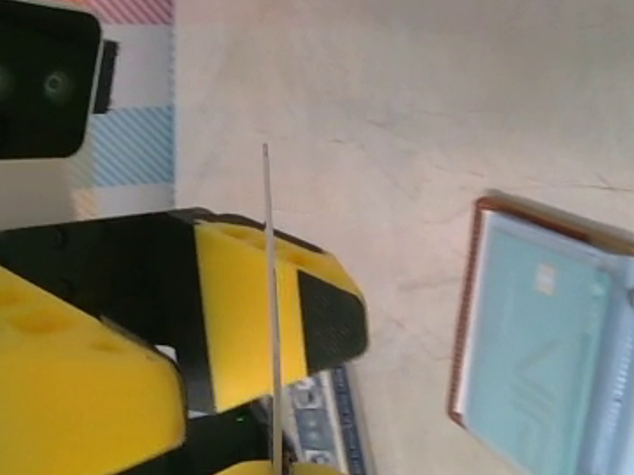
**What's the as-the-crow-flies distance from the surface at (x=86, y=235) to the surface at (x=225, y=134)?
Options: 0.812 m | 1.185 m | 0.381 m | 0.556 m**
0.381 m

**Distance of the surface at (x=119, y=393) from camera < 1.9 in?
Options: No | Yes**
No

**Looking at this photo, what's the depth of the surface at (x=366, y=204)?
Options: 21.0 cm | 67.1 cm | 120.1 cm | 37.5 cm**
37.5 cm

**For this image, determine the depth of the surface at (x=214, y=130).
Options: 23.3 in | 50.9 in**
23.3 in

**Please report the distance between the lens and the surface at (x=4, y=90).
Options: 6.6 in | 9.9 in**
6.6 in

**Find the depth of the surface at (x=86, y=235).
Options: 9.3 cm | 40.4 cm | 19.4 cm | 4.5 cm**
19.4 cm

